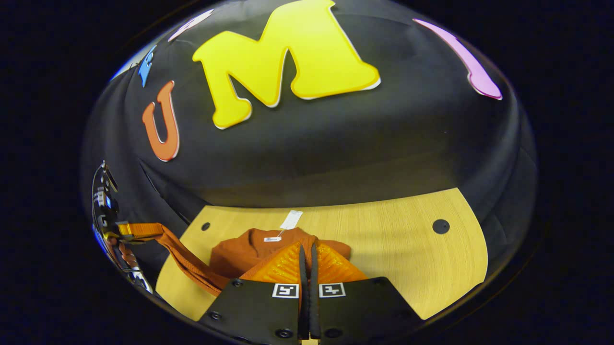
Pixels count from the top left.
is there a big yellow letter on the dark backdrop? yes, there is
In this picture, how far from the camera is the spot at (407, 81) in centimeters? The spot at (407, 81) sits about 18.3 cm away.
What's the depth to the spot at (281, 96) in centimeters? Approximately 24.6 cm.
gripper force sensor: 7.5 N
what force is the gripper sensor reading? the gripper force sensor reads 7.5 N.
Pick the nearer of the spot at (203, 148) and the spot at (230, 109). The spot at (230, 109) is closer.
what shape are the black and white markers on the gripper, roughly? roughly rectangular
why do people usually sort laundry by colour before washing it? so that dye from darker clothes doesn't stain the lighter ones.
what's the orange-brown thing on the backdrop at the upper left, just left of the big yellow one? it's a letter u.
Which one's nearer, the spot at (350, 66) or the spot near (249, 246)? The spot at (350, 66), by the look of it.
